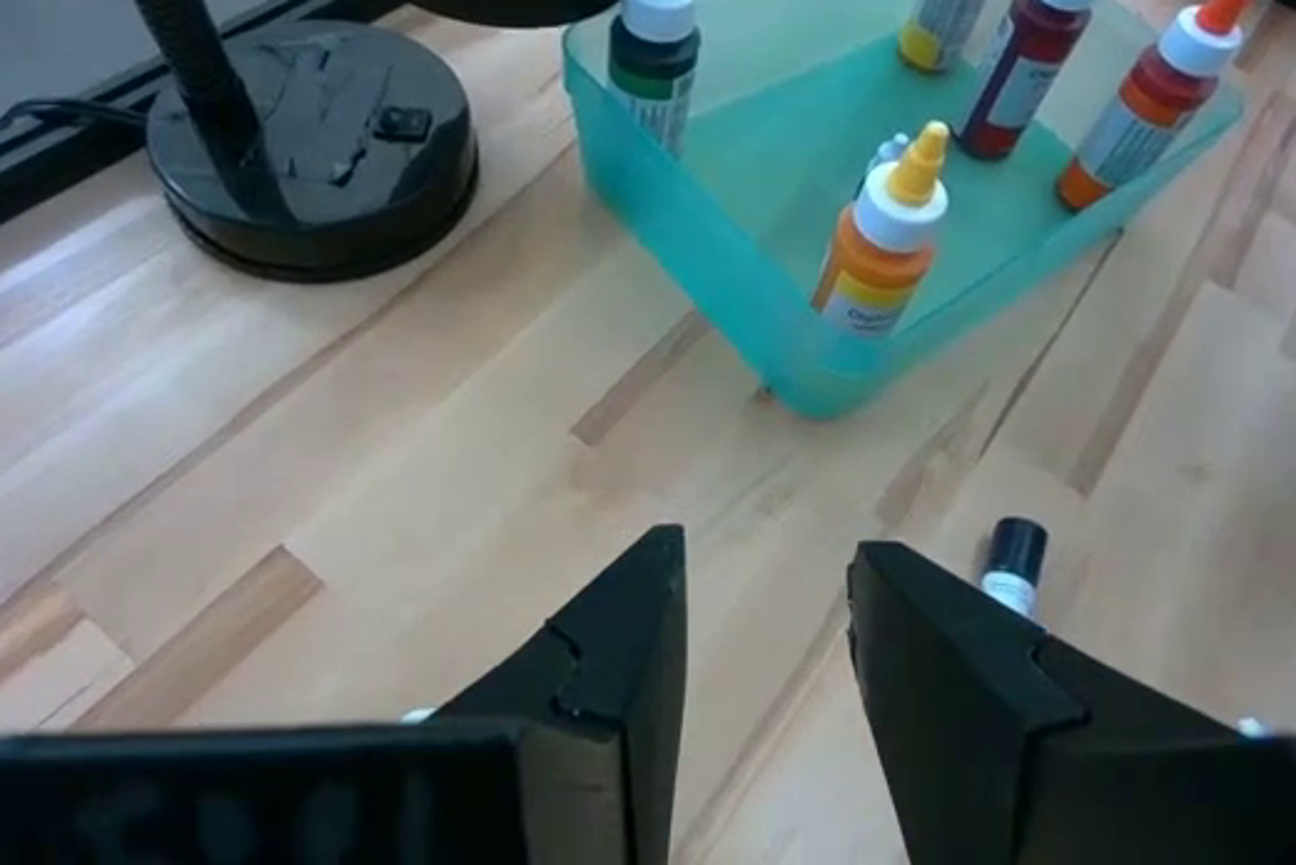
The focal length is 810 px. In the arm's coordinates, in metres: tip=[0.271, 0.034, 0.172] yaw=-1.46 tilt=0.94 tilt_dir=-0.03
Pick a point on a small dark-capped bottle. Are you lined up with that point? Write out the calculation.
Small dark-capped bottle: at (1008, 567)
Going straight down, the gripper lands at: (633, 778)
Error right in the image ≈ 0.126 m
Error up in the image ≈ 0.069 m
Image right, in the arm's axes = (cos(yaw), sin(yaw)) = (cos(-1.46), sin(-1.46)) = (0.111, -0.994)
Image up, in the arm's axes = (-sin(yaw), cos(yaw)) = (0.994, 0.111)
Move = error right × image right + error up × image up = 0.126 × (0.111, -0.994) + 0.069 × (0.994, 0.111) = (0.083, -0.118) m
New position = tip + move = (0.271, 0.034) + (0.083, -0.118) = (0.354, -0.084) m
Distance to move = √(0.083² + (-0.118)²) = 0.144 m
Lined up (within 0.02 m)? 0.144 ≥ 0.02, so no
